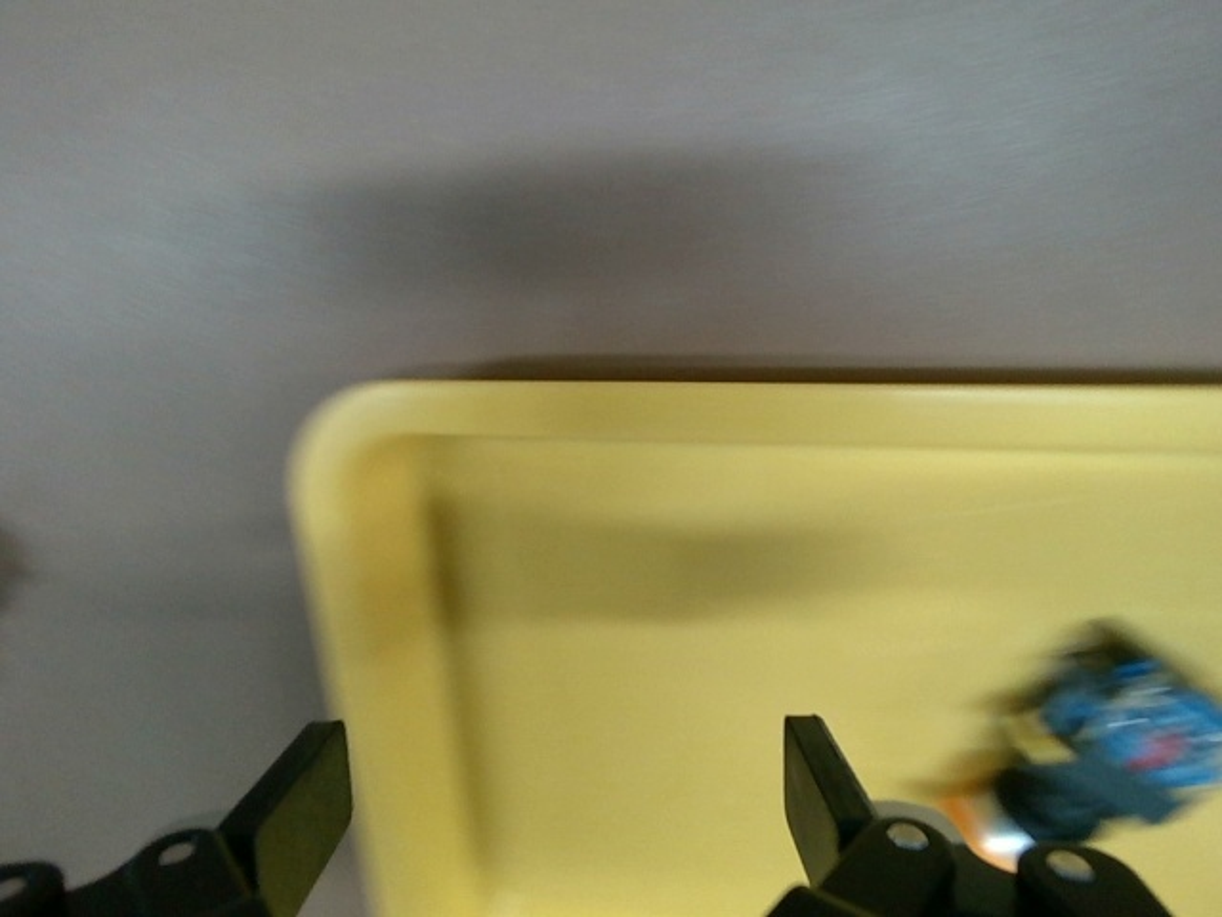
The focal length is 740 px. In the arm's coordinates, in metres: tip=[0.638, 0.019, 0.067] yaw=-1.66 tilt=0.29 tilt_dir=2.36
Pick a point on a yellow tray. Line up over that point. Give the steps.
Yellow tray: pixel (583, 587)
Where the gripper would land: (621, 576)
Gap right in the picture ≈ -0.013 m
Gap up in the picture ≈ -0.005 m
Picture right, in the arm's axes = (cos(yaw), sin(yaw)) = (cos(-1.66), sin(-1.66)) = (-0.089, -0.996)
Picture up, in the arm's axes = (-sin(yaw), cos(yaw)) = (0.996, -0.089)
Move = gap right · picture right + gap up · picture up = -0.013 · (-0.089, -0.996) + (-0.005) · (0.996, -0.089) = (-0.004, 0.013) m
Target = tip + move = (0.638, 0.019) + (-0.004, 0.013) = (0.634, 0.032) m
Distance to move = √((-0.004)² + 0.013²) = 0.014 m
Lined up before moving (within 0.02 m)? 0.014 < 0.02, so yes
